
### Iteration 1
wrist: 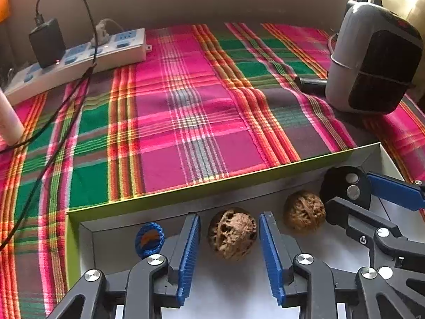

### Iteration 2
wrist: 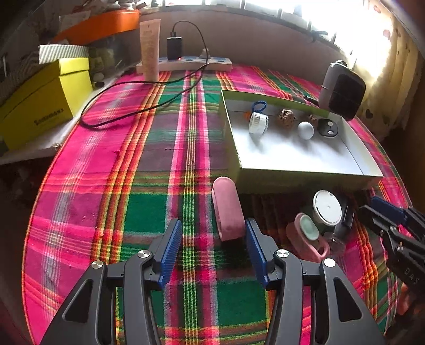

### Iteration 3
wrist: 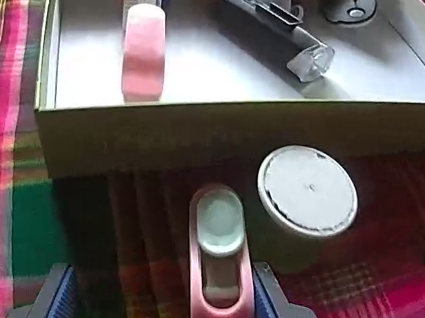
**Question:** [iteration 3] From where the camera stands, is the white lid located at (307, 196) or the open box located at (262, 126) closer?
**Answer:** The white lid.

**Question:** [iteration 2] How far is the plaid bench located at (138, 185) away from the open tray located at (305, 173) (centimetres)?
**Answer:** Around 15.2 centimetres.

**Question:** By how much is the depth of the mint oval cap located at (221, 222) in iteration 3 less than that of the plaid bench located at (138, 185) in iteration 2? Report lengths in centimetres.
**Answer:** 2.7 centimetres.

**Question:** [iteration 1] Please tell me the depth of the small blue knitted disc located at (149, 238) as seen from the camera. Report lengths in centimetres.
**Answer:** Around 11.4 centimetres.

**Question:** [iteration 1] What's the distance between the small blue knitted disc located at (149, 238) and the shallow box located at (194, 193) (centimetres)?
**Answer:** Around 3.8 centimetres.

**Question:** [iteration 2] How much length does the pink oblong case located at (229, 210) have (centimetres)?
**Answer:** Around 4.9 centimetres.

